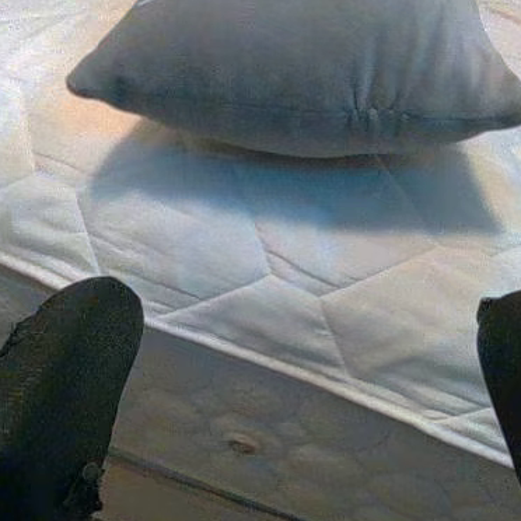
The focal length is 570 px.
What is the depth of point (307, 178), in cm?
38.8
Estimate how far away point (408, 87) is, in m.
0.299
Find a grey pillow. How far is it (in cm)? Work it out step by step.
Location: (300, 42)
Edge pixels: (101, 43), (490, 43)
Span in the image = 490 - 101 = 389 px
True span ≈ 21.7 cm
Distance = focal length × true span / span in the image = 570 × 21.7 / 389 = 31.8 cm
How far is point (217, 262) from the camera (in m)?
0.367
